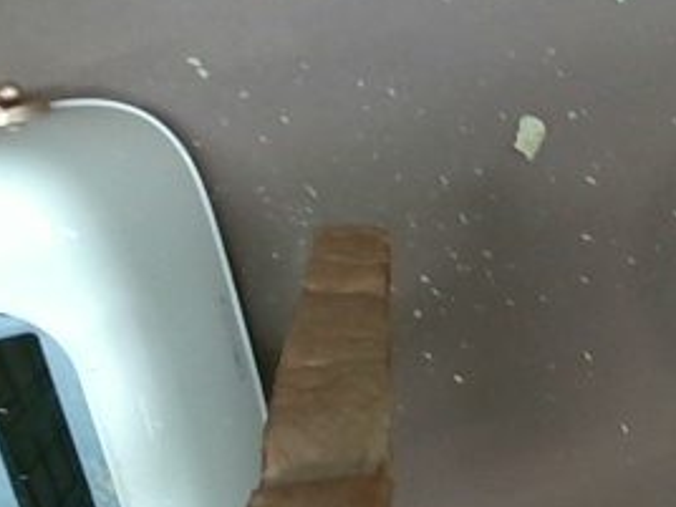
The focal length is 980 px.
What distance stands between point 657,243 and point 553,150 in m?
0.069

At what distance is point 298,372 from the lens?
16.7 cm

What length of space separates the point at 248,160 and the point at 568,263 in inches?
6.35

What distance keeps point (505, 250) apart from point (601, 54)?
102 millimetres

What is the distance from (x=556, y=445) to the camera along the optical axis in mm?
492

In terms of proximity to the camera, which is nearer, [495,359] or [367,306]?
[367,306]

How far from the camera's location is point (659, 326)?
475 millimetres

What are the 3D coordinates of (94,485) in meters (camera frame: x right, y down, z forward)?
(-0.081, 0.078, 0.330)

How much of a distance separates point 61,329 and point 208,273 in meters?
0.114

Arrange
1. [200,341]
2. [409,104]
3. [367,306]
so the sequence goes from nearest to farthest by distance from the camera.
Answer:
1. [367,306]
2. [200,341]
3. [409,104]

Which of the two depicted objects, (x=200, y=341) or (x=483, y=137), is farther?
(x=483, y=137)

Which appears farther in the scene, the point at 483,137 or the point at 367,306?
the point at 483,137

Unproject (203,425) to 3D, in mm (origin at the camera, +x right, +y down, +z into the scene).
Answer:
(-49, 63, 362)

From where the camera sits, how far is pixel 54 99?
0.458 m

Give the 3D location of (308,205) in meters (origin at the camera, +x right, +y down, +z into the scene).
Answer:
(-0.013, -0.023, 0.467)

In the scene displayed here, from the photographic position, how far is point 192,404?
1.166 ft

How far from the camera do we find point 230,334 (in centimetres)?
44.0

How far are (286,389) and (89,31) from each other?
33.1 centimetres

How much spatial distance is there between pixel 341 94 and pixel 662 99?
149 millimetres

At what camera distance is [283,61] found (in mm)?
451

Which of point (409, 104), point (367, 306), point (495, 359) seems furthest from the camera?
point (495, 359)

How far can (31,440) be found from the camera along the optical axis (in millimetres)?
353

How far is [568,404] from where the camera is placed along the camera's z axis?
0.487 m
